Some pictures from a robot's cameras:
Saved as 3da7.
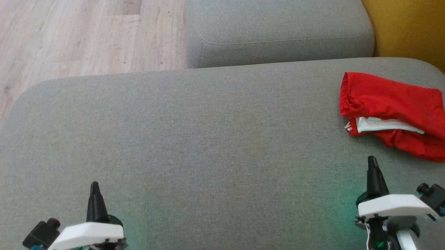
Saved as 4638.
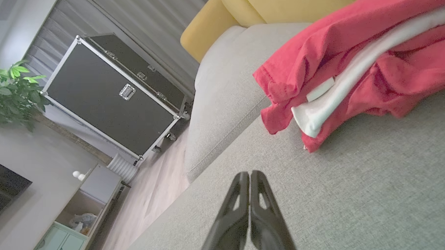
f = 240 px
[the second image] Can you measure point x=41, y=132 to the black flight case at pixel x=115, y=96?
1.41 m

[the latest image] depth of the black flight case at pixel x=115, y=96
2.63 m

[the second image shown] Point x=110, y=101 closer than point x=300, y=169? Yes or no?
no

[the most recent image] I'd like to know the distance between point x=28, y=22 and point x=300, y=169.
4.24 m

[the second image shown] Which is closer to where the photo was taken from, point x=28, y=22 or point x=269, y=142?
point x=269, y=142

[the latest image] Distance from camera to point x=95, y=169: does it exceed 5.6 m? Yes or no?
no

